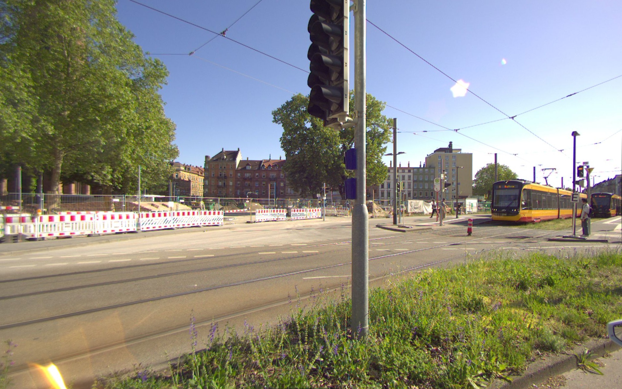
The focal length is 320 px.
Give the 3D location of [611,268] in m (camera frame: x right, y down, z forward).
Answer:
(5.77, 1.32, 6.16)

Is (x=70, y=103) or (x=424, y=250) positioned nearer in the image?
(x=424, y=250)

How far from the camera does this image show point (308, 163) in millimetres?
51391

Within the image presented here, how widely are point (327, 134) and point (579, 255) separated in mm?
43704

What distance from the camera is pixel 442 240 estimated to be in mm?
12612

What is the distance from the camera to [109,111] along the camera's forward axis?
2418cm

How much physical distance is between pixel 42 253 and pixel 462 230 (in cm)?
1773

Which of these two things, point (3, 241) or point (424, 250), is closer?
point (424, 250)

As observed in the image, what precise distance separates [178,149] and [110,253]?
125 feet

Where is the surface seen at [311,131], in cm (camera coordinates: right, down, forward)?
(-28, -954, 4858)

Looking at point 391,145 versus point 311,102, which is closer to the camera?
point 311,102

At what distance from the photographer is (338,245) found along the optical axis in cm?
1080

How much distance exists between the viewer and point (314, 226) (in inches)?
784

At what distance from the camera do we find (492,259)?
7.22 m

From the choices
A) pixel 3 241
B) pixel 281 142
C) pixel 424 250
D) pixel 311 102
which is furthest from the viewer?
pixel 281 142

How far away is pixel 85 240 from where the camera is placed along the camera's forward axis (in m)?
12.1

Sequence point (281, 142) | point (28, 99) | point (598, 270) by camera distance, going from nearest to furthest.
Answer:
point (598, 270)
point (28, 99)
point (281, 142)

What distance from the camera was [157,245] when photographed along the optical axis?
10897 millimetres

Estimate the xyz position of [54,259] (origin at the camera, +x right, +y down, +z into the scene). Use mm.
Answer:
(-6617, 1543, 8154)

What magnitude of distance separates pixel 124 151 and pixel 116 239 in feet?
58.0

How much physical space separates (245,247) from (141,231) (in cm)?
927

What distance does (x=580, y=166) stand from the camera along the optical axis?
54.8ft

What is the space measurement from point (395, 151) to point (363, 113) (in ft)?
67.0
